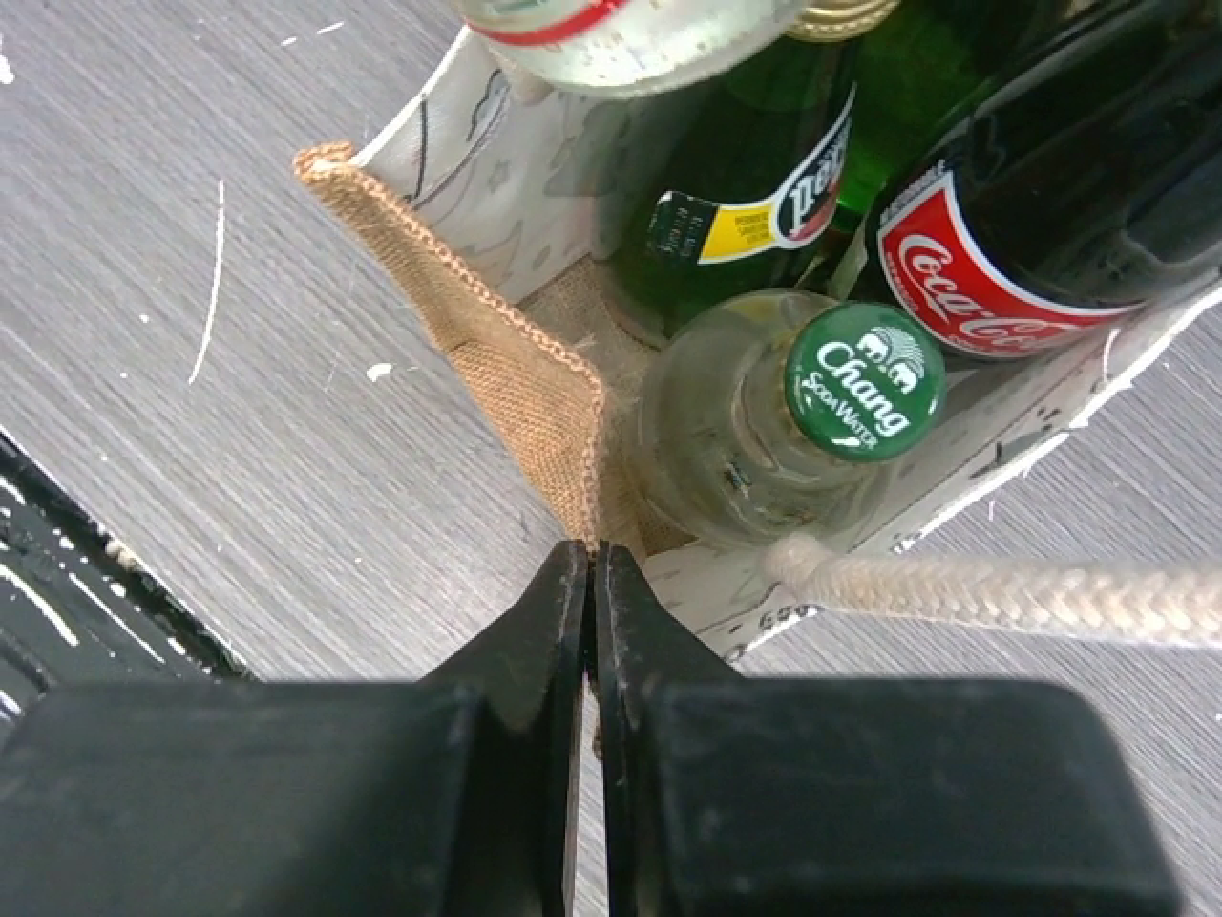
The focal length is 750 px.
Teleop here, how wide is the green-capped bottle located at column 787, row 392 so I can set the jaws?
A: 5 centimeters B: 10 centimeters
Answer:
A
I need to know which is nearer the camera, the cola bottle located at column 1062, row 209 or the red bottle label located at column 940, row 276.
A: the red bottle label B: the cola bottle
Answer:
B
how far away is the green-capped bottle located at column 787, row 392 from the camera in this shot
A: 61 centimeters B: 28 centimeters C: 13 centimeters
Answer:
C
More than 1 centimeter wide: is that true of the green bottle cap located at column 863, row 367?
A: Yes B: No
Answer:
A
